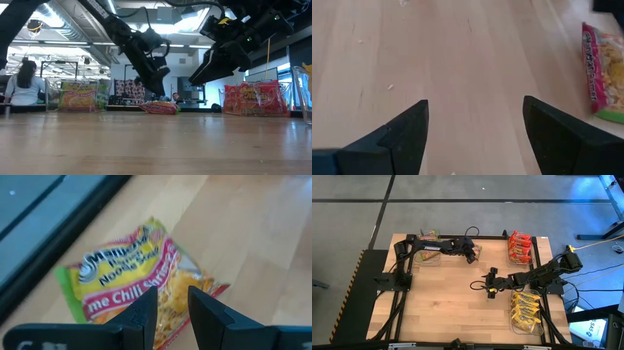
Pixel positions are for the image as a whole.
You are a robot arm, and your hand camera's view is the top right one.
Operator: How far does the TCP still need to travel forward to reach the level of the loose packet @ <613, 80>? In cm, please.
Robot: 12.0 cm from the fingertips.
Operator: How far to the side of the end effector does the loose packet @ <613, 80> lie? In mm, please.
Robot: Estimate: 181 mm to the right.
